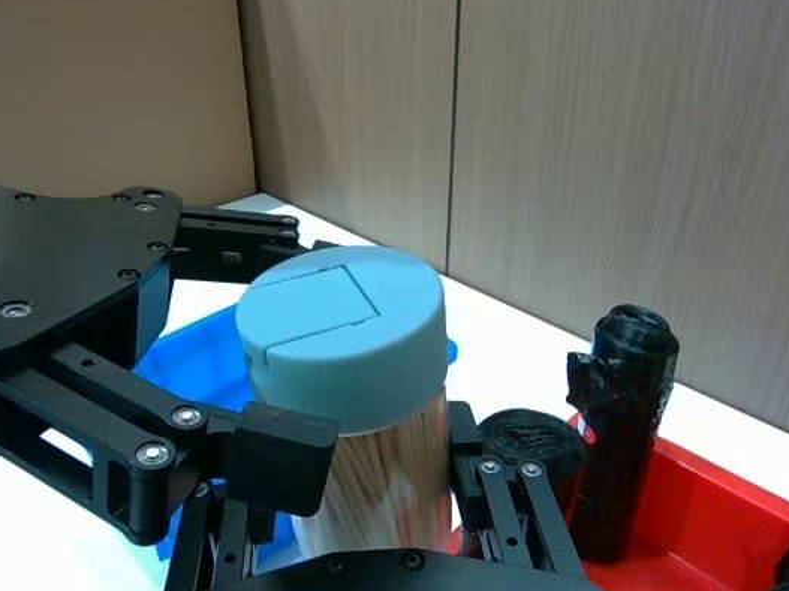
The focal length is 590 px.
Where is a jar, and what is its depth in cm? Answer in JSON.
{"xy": [342, 328], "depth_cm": 12.3}
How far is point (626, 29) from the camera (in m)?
0.449
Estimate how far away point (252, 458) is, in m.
0.115
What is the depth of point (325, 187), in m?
0.809
